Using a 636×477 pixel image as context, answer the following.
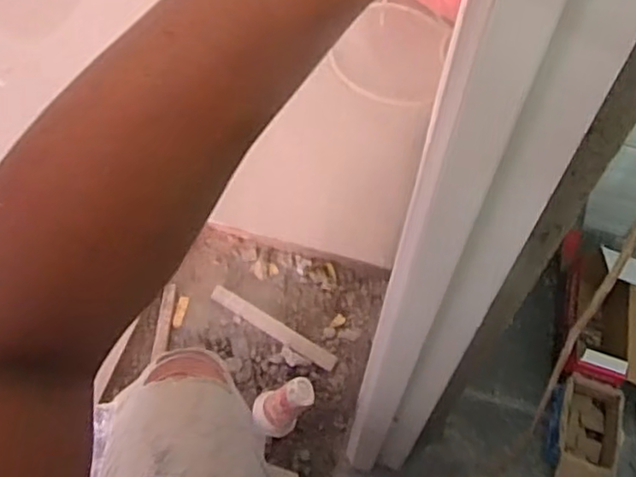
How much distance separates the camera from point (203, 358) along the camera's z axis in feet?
2.469

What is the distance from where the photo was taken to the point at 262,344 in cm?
103.0

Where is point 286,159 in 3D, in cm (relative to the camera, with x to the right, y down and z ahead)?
(-6.3, -16.0, 136.4)

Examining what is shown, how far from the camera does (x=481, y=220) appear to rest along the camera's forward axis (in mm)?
420

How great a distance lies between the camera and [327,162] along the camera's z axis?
138.3cm

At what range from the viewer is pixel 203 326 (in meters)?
1.058

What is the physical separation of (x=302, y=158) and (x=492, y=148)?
1022mm

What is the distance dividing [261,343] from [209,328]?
0.089 m

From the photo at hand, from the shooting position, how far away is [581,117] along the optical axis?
0.351m

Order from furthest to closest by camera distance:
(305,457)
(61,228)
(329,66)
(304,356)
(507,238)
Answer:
(329,66), (304,356), (305,457), (507,238), (61,228)

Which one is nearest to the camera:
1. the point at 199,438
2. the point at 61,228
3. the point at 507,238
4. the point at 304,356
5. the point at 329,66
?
the point at 61,228

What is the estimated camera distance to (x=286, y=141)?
1362 millimetres

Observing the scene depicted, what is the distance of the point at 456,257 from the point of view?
45.9 cm

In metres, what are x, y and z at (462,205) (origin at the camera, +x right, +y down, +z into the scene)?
(0.089, -0.020, 0.412)

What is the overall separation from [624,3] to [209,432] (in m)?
0.547

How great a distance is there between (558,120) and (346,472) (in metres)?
0.693

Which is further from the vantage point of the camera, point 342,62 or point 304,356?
point 342,62

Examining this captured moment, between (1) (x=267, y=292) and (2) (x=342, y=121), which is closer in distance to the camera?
(1) (x=267, y=292)

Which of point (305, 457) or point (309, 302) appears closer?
point (305, 457)

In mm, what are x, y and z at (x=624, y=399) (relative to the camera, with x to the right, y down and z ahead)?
(445, 234, 956)

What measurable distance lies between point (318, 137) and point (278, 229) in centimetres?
20.2

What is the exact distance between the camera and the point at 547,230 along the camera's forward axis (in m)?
0.480
